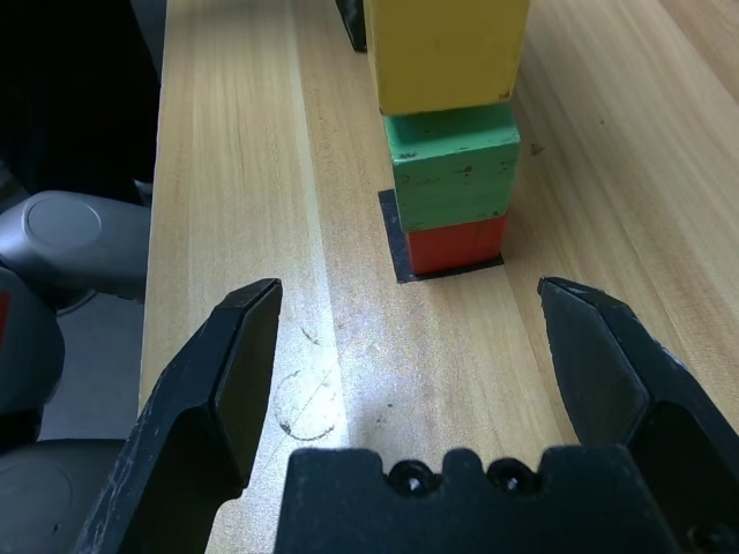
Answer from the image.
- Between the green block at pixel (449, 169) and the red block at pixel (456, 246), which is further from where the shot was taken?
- The red block.
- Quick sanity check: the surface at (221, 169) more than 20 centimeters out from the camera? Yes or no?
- Yes.
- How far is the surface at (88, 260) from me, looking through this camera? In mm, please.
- ~415 millimeters.
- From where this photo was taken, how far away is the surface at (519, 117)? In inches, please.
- ~9.6 inches.
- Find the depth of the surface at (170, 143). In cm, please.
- ~27.2 centimeters.
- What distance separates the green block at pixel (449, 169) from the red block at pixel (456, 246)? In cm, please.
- ~5.1 centimeters.
